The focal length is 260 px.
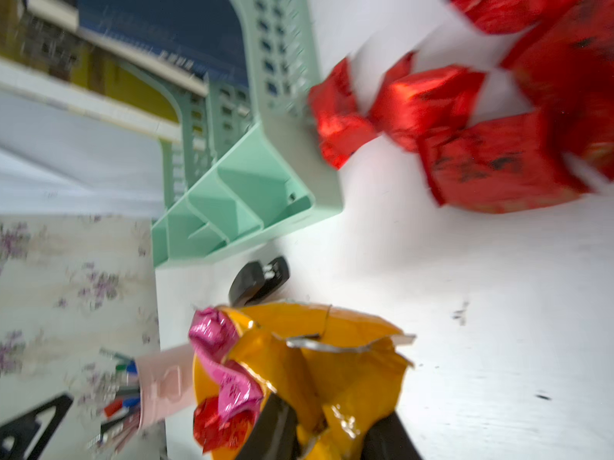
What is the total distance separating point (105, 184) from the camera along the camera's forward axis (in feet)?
1.328

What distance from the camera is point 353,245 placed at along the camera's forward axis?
0.241m

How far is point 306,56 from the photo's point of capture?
0.887 ft

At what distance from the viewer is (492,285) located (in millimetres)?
162

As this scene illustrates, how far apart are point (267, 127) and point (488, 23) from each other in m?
0.160

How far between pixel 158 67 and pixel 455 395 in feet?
1.277

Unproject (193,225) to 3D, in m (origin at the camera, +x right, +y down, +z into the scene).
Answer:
(-0.170, -0.007, 0.400)

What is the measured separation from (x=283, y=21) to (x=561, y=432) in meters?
0.371

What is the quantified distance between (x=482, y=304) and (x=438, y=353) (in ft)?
0.157

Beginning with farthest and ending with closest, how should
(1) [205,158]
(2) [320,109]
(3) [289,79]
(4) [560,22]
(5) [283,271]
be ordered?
1. (1) [205,158]
2. (5) [283,271]
3. (3) [289,79]
4. (2) [320,109]
5. (4) [560,22]

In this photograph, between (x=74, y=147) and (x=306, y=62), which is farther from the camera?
(x=74, y=147)

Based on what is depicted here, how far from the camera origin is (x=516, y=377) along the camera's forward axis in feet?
0.501

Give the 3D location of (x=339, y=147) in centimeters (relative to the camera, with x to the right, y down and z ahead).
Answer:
(2.9, -6.8, 22.6)

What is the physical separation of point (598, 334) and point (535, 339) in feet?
0.089

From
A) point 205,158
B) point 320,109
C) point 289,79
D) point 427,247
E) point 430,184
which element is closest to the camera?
point 430,184

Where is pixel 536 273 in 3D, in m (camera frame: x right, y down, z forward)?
(0.136, 0.024, 0.146)

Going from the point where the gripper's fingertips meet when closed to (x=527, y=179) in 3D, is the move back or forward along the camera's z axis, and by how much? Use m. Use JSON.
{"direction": "forward", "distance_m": 0.029}

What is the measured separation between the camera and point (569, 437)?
0.446ft

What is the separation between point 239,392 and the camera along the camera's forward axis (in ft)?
0.881

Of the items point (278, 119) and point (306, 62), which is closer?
point (278, 119)

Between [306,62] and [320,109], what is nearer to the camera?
[320,109]

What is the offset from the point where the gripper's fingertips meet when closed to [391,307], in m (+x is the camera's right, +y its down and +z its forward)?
(0.065, 0.010, 0.117)

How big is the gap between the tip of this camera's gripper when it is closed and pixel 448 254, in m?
0.133

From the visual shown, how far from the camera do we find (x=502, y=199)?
138 millimetres

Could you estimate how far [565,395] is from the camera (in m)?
0.137

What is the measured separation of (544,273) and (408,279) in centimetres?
8.3

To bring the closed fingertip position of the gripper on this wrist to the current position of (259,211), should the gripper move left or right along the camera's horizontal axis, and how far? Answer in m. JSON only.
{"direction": "left", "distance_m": 0.057}
